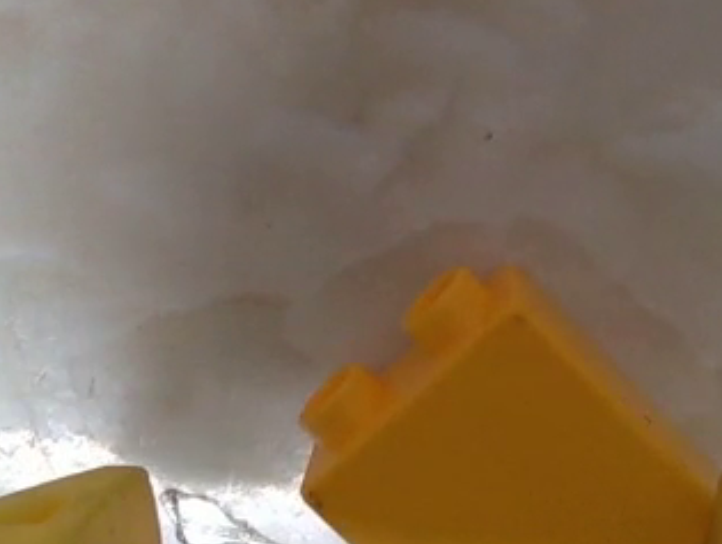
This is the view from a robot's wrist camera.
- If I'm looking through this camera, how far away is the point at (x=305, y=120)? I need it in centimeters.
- 10.2 centimeters.
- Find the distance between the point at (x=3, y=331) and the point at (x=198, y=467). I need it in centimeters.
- 2.8 centimeters.
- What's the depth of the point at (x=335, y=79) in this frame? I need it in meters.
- 0.100 meters.
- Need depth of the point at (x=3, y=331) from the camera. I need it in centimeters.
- 11.3 centimeters.
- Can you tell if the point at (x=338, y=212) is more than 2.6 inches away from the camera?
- Yes.
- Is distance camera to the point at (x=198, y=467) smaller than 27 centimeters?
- Yes.
